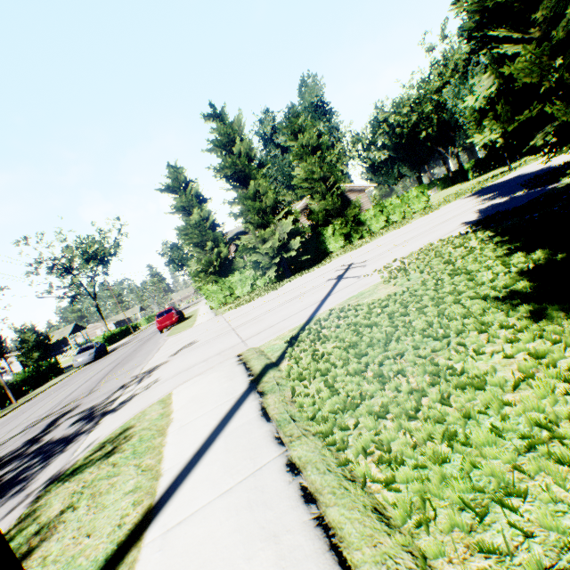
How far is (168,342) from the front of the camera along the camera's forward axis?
14133mm

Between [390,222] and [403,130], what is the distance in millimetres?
41556

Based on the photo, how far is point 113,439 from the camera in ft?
14.1

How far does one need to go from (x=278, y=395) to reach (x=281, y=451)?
0.96m

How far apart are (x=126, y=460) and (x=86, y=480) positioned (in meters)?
0.49

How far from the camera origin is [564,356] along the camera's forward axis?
209 centimetres

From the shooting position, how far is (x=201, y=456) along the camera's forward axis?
110 inches

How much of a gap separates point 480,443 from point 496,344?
1244 mm

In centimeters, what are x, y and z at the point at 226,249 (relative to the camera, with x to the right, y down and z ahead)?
(-491, -296, 2398)

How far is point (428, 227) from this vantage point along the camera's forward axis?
41.9 feet

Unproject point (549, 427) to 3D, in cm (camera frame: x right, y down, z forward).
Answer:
(149, 80, 160)

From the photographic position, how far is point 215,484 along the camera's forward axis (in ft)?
7.55

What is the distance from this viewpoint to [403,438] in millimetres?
1972

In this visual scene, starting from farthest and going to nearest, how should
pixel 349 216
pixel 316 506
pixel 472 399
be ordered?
pixel 349 216, pixel 472 399, pixel 316 506

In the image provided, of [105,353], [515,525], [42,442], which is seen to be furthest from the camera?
[105,353]

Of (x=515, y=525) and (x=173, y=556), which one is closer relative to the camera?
(x=515, y=525)

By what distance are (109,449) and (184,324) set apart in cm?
1617

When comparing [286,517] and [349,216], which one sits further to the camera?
[349,216]

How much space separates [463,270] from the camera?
4.84 meters

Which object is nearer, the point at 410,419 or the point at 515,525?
the point at 515,525

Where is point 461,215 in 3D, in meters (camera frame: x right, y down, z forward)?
(7.24, -2.83, 11.67)

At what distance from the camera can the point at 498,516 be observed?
135cm

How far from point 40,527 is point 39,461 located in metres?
3.10
